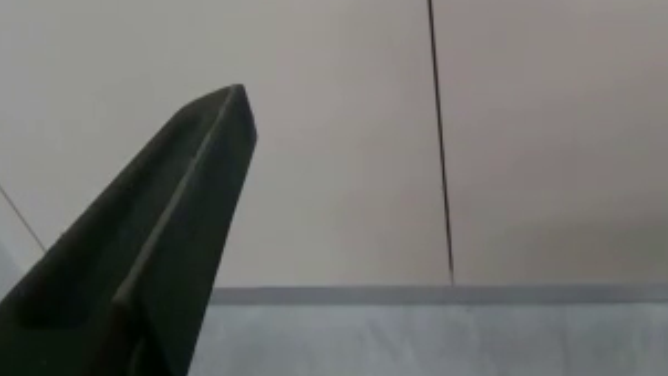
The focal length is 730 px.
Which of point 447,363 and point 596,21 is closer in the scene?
point 596,21

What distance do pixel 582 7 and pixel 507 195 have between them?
192 millimetres

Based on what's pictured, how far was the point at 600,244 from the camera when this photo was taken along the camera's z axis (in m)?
0.633

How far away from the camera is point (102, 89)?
1.864 ft

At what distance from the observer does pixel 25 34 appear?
0.539 metres

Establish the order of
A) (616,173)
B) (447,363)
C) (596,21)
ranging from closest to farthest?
(596,21)
(616,173)
(447,363)

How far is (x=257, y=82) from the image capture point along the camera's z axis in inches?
21.50

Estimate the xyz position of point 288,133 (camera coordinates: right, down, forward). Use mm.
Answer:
(-34, -44, 579)

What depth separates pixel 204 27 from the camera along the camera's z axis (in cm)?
51.4

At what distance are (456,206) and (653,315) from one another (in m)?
0.299

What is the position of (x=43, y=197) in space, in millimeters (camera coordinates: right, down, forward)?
(-242, 6, 665)

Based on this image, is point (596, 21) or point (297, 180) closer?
point (596, 21)

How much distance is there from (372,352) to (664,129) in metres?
0.394

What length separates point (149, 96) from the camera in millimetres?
567

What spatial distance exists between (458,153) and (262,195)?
17.4 cm

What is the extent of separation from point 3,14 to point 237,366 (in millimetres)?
417

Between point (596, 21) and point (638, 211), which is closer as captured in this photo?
point (596, 21)

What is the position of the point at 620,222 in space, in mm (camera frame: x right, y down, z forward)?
(252, 31, 610)

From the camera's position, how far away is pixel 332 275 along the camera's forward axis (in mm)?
710

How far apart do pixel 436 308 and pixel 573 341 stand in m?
0.153

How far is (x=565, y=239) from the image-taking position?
0.636 m

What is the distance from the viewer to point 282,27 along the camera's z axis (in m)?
0.505

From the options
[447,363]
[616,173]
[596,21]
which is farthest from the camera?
[447,363]
